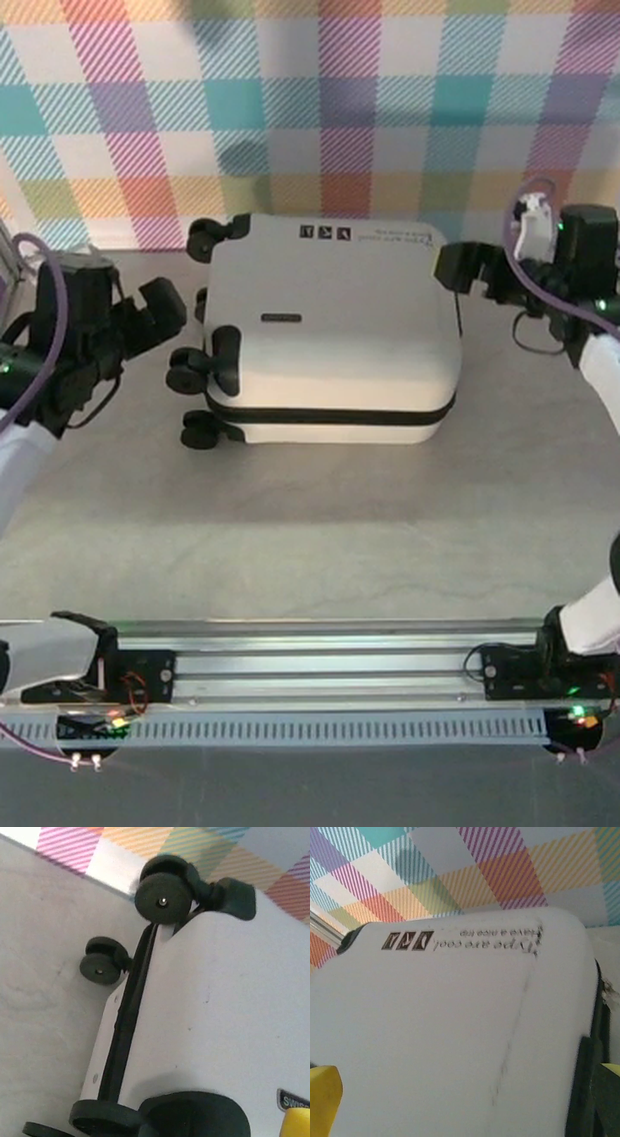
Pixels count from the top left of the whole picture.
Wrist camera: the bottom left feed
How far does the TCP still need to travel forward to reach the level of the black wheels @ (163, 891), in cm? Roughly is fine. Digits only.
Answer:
26
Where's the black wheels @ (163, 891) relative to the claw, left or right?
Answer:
right
